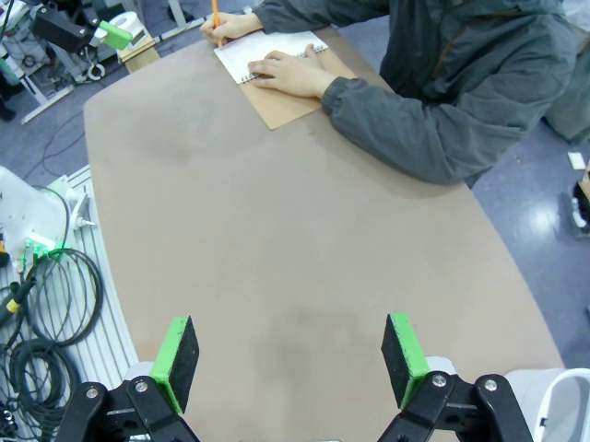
Question: The surface at (499,129) is it farther from camera than the surface at (322,80)? Write 1 for yes and 0 for no.
Answer: 0

Question: Please compute the straight-line distance between the surface at (24,187) and the surface at (499,129). Measure in centimeters. Answer in a sentence.
Answer: The vector from the surface at (24,187) to the surface at (499,129) has a length of 88.3 centimetres.

Question: Is the surface at (24,187) less than 80 centimetres out from the lens? Write 1 for yes and 0 for no.
Answer: 1

Question: How far into the scene is the surface at (218,83), counting from the camera? Measure in centimeters. Answer in a sentence.
Answer: The surface at (218,83) is at a depth of 61.8 centimetres.

